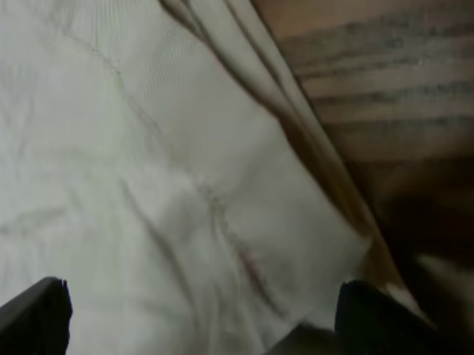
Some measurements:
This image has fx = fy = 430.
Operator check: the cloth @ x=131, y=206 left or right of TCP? left
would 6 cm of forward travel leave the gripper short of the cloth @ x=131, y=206 no
